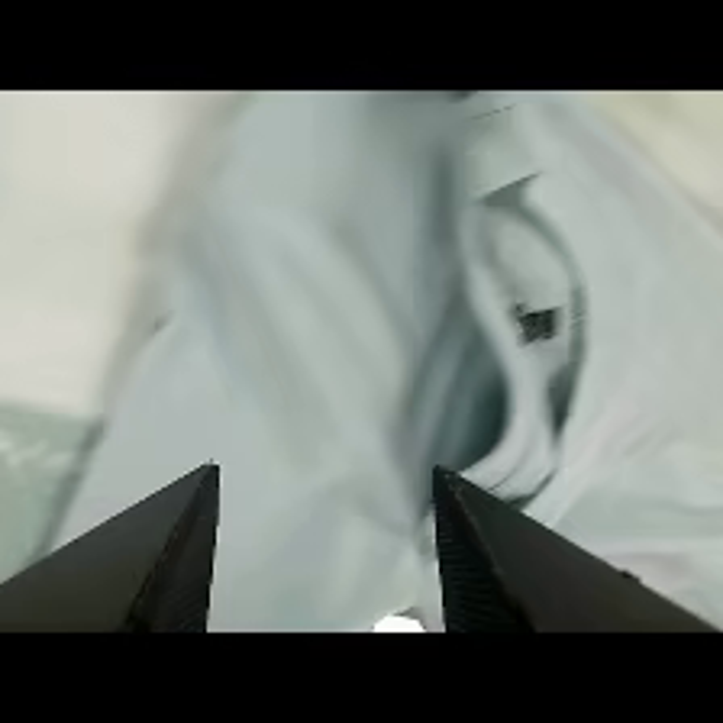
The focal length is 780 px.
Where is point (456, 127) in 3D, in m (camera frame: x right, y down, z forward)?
(0.045, -0.092, 0.289)

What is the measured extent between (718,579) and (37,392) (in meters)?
0.396

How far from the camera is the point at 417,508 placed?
35.1 cm

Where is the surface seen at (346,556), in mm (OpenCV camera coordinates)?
(4, 82, 347)

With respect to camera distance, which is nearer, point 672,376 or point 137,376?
point 137,376

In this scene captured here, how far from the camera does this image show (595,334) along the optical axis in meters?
0.351

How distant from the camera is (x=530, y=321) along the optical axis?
1.097 feet

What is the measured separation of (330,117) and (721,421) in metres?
0.269

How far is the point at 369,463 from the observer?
1.089 feet

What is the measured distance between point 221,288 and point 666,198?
20.0 cm

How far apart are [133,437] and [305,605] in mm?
120

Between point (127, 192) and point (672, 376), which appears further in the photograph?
point (672, 376)

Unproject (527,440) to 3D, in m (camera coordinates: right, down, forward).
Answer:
(0.088, 0.031, 0.360)

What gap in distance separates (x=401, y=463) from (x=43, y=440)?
14.8cm

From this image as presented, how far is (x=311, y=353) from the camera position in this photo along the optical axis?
300 mm

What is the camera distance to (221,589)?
0.327 m

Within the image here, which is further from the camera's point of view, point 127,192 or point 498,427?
point 498,427

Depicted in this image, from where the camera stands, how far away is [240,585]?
331 millimetres

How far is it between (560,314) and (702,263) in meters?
0.078

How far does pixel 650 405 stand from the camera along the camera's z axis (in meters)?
0.381

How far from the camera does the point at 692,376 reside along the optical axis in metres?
0.383
